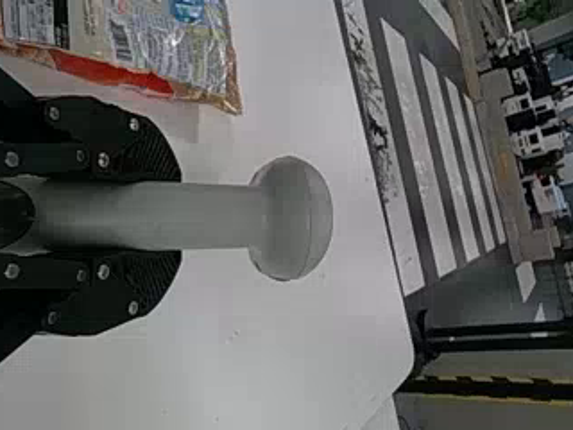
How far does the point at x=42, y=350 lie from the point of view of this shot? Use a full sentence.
Along the camera's viewing axis, the point at x=42, y=350 is 0.246 m out.
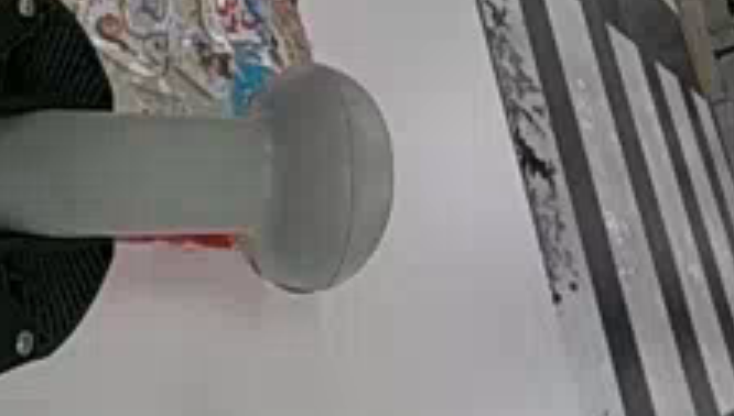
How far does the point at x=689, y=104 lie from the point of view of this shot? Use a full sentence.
Along the camera's viewing axis, the point at x=689, y=104 is 5.406 m out.
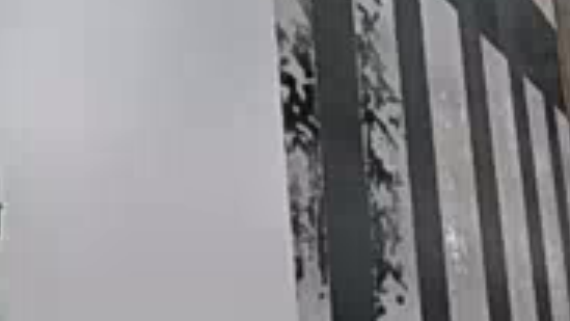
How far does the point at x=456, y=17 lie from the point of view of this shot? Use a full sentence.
Along the camera's viewing axis, the point at x=456, y=17 is 3.850 m out.
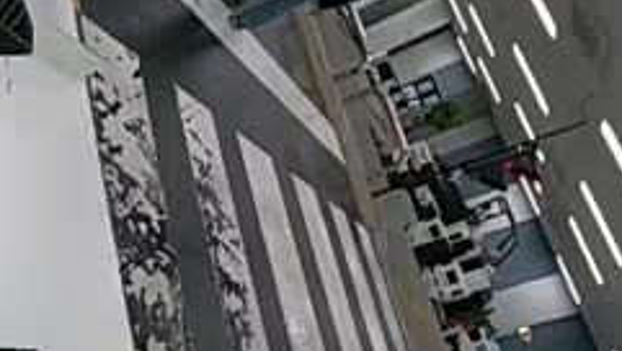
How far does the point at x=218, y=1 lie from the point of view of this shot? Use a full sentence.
Along the camera's viewing axis, the point at x=218, y=1 is 4.369 m out.
